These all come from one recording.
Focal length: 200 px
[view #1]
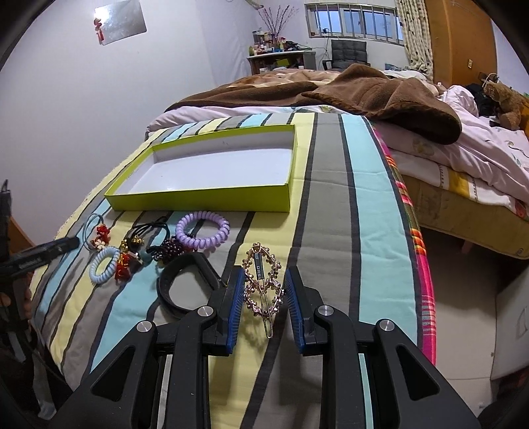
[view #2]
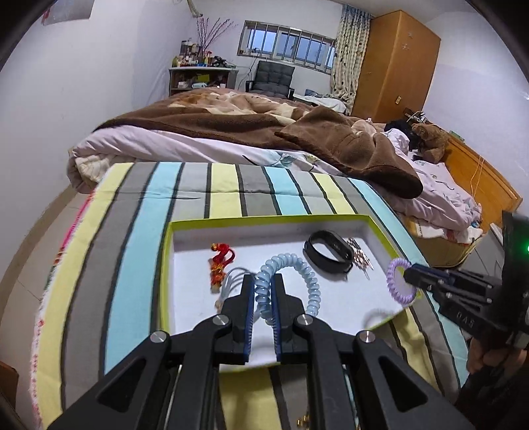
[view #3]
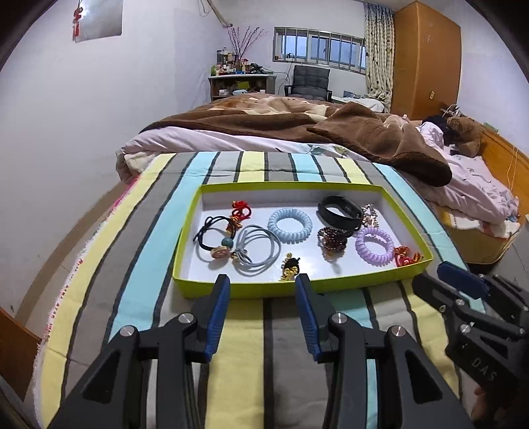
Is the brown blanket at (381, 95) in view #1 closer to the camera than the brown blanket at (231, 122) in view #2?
Yes.
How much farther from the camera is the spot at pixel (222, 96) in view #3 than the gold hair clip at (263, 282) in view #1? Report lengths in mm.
1912
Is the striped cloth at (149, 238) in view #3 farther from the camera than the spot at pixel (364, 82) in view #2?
No.
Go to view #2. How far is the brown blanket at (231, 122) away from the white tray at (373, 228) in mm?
583
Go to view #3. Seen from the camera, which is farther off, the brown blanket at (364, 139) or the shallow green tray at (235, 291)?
brown blanket
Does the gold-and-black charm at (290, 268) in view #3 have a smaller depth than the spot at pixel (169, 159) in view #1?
Yes.
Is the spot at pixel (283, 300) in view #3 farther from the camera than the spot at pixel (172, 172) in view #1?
No.
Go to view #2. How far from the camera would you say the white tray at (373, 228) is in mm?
273
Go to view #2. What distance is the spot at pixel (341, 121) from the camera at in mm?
695
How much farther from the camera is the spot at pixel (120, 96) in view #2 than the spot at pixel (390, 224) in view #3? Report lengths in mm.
806
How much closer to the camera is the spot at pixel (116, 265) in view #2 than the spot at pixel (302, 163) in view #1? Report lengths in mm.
77
